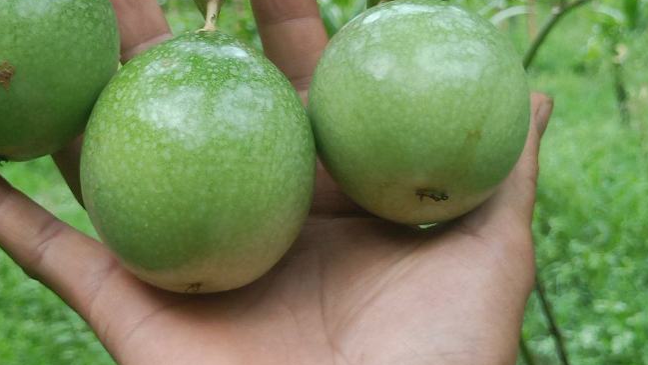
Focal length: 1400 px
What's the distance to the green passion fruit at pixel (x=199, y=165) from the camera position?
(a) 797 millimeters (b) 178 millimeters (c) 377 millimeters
c
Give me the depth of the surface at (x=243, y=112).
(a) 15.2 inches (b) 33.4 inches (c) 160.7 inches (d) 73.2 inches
a
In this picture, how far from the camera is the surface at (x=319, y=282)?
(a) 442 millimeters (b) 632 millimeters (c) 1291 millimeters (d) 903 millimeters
a
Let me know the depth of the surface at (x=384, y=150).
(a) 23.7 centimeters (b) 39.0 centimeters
b
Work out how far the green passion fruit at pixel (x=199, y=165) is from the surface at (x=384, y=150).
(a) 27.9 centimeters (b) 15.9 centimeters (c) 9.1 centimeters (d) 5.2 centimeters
d
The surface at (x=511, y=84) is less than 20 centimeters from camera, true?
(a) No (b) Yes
a
